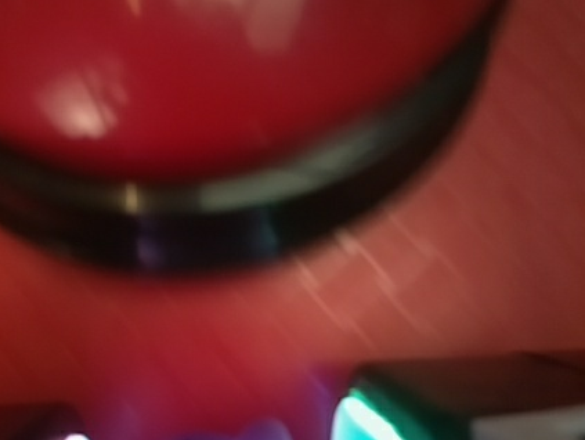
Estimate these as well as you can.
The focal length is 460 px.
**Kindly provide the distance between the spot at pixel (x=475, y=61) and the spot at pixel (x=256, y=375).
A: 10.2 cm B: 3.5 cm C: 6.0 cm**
C

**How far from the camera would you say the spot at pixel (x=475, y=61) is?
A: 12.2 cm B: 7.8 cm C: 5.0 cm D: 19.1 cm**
B

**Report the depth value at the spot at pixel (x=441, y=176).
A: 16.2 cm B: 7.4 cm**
B

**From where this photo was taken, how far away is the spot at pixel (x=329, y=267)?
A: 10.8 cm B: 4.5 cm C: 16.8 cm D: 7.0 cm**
D

